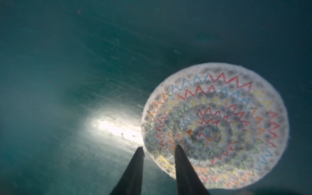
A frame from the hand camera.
How far back from the lens is the spot at 42,146?
=> 12.5 cm
How far back from the lens is the flat whitish woven coaster @ 214,124?
=> 8.4 cm
How far back from the lens is the spot at 110,15?
=> 8.1 cm
How far back from the lens is the spot at 78,152?
=> 11.9 cm
How far back from the lens is the spot at 231,119?
=> 8.1 cm
